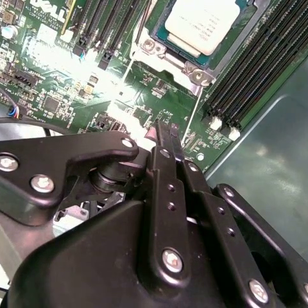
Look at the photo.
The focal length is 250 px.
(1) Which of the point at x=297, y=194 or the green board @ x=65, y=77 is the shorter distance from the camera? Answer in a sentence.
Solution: The point at x=297, y=194 is closer to the camera.
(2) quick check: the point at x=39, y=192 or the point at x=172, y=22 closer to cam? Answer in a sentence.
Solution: The point at x=39, y=192 is closer.
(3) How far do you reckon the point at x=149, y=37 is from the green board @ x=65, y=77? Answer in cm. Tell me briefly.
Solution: About 8 cm apart.
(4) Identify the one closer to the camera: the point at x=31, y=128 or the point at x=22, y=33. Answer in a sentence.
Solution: The nearer one is the point at x=22, y=33.
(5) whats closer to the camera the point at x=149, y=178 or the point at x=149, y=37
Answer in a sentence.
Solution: The point at x=149, y=178 is closer to the camera.
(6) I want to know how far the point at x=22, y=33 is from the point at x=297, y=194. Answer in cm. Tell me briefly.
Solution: About 23 cm, straight-line.
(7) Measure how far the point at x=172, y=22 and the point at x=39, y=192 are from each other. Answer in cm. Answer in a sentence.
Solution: It comes to 16 cm.
